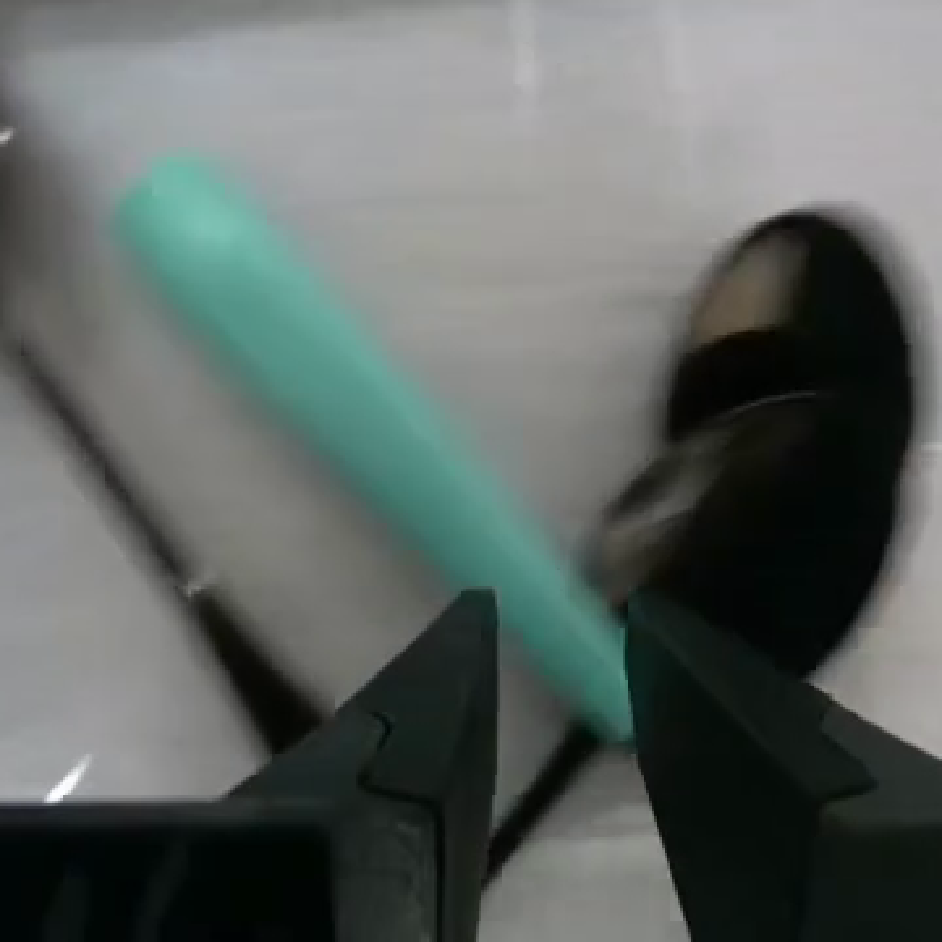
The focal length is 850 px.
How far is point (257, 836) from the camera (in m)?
0.035
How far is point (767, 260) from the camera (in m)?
0.121
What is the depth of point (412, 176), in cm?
13.7
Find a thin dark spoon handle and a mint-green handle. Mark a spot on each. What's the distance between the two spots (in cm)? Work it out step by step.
Thin dark spoon handle: at (281, 707), depth ≈ 13.1 cm
Mint-green handle: at (247, 296), depth ≈ 12.5 cm
Offset across the image ≈ 6.2 cm
Depth offset = 13.1 - 12.5 = 0.6 cm
Distance = √(offset across the image² + depth offset²) = √(6.2² + 0.6²) = 6.2 cm
